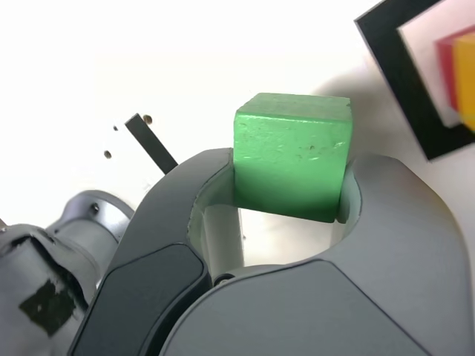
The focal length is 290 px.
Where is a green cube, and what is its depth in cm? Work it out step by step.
Location: (292, 156)
Edges: (233, 144), (346, 161)
Size in the image = sqrt((346 - 233)^2 + (161 - 144)^2) = 114 px
Actual size ≈ 3.8 cm
Depth = focal length * actual size / size in the image = 290 * 3.8 / 114 = 9.7 cm
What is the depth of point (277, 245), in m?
0.27
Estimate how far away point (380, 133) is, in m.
0.20
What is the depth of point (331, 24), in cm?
17.7
